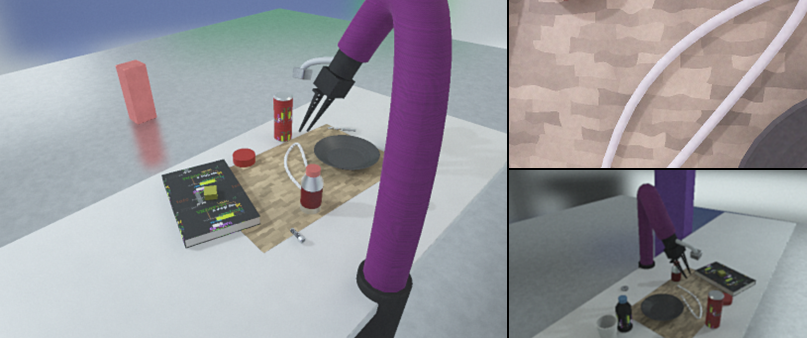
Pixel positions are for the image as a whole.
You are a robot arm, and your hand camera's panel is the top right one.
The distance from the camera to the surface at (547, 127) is 23.8 cm.
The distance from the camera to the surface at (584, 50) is 23.3 cm.
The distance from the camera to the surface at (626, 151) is 22.8 cm.
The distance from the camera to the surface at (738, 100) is 21.5 cm.
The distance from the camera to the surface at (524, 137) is 24.2 cm.
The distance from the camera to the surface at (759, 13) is 21.3 cm.
